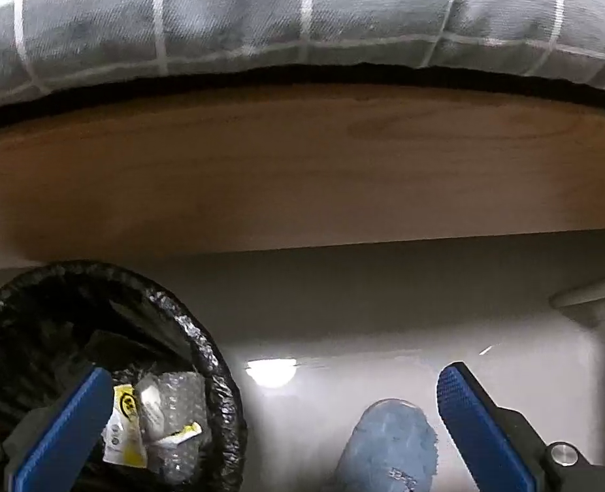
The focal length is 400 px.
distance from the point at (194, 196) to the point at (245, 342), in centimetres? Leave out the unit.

33.6

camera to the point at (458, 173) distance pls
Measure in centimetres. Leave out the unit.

23.3

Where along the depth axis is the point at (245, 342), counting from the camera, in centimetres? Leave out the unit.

52.7

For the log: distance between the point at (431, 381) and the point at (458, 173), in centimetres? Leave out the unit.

38.0

